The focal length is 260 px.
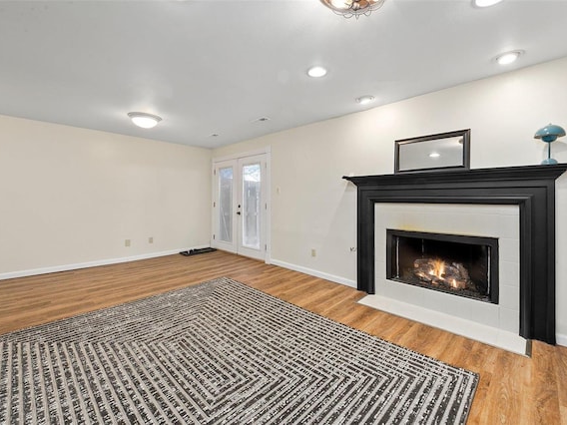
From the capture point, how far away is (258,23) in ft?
5.57

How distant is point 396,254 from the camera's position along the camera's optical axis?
3.09 meters

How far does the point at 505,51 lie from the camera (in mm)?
2016

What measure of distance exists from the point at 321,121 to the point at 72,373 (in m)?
3.75

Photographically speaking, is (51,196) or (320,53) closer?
(320,53)

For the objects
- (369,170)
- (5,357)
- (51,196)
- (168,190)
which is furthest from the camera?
(168,190)

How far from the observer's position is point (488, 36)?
183 centimetres

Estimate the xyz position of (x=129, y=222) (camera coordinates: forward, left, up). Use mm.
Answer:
(4789, 2897, -196)

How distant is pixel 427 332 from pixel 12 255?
543 cm

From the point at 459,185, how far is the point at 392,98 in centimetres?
121

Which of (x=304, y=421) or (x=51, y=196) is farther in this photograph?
(x=51, y=196)

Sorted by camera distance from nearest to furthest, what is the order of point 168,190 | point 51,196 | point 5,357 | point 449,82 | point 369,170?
point 5,357 → point 449,82 → point 369,170 → point 51,196 → point 168,190

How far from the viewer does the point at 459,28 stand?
175 cm

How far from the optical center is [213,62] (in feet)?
7.17

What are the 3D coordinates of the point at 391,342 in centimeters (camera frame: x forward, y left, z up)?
(213, -89, -107)

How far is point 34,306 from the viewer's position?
274 centimetres

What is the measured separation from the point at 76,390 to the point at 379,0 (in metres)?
2.87

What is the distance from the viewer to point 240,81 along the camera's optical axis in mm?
2532

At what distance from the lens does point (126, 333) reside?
2.20 m

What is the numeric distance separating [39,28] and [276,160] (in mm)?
3189

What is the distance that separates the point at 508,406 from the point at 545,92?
2408 millimetres

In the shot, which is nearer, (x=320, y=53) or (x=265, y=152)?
(x=320, y=53)

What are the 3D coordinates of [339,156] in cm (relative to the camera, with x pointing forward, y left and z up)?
(358, -78, 78)
